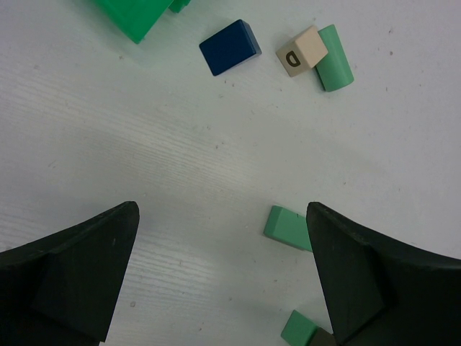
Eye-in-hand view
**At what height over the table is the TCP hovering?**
3.5 inches

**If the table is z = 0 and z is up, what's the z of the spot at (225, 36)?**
0.6 inches

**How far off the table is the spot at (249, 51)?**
0.9 inches

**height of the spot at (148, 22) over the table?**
1.6 inches

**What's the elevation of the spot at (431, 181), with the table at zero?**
0.0 inches

